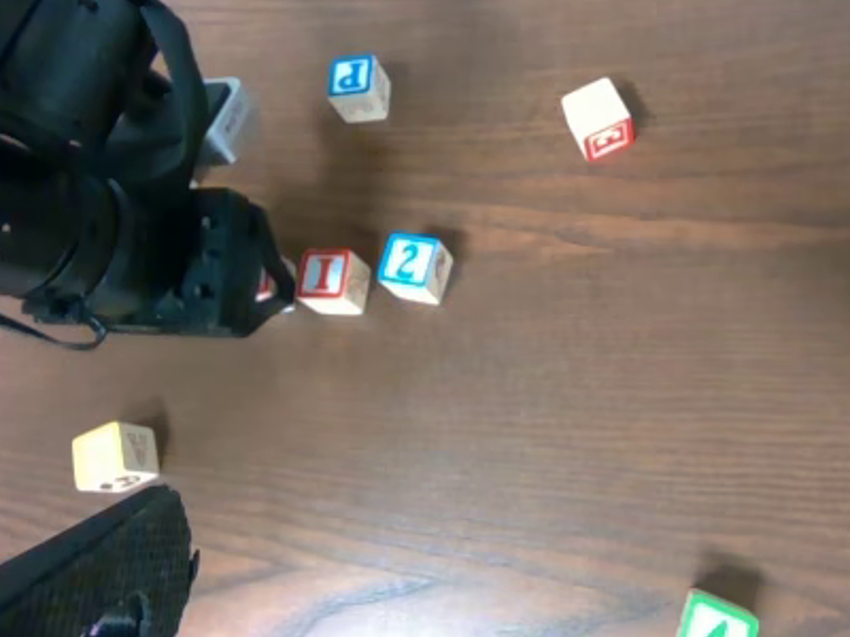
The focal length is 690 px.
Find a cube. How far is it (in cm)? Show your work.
Pixel: (415, 266)
Edge pixels: (382, 257), (447, 276)
Size in the image = sqrt((447 - 382)**2 + (276 - 257)**2) = 68 px
Physical size ~ 3.8 cm
Distance from the camera = focal length * physical size / size in the image = 690 * 3.8 / 68 = 38.6 cm
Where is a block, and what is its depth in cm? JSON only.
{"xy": [117, 449], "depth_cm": 38.1}
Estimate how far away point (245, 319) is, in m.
0.32
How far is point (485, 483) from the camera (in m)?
0.36
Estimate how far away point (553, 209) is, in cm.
40.9
